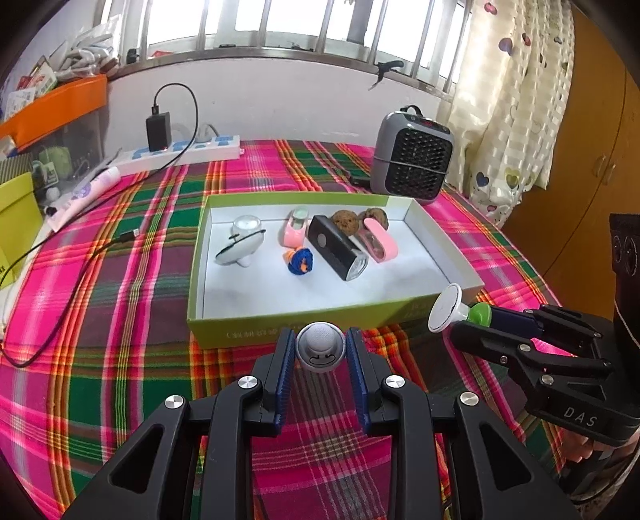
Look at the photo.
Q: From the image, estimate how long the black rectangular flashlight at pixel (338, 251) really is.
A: approximately 6.8 centimeters
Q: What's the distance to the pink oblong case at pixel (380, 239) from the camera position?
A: approximately 23.0 centimeters
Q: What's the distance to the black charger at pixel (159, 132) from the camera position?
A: approximately 30.4 centimeters
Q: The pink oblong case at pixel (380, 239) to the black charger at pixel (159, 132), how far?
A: approximately 39.9 centimeters
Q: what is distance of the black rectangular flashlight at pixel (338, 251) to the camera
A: approximately 20.9 centimeters
